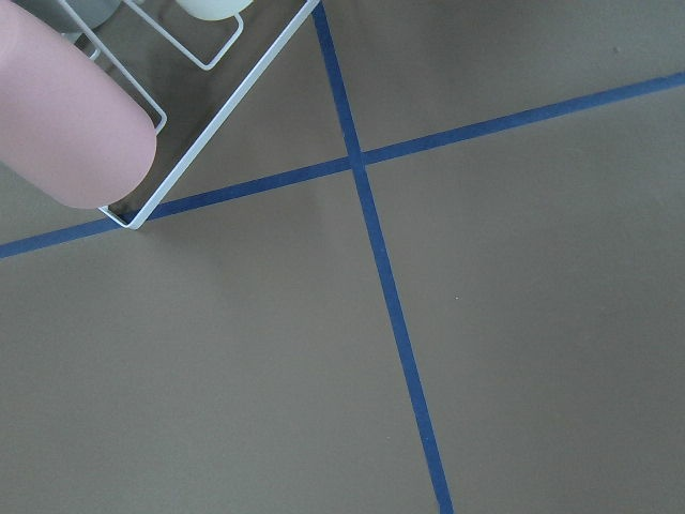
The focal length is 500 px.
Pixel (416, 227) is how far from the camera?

about 36.5 cm

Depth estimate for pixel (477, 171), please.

about 36.5 cm

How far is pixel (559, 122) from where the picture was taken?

about 36.5 cm

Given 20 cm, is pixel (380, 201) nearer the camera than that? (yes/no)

no

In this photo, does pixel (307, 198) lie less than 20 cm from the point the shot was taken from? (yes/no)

no

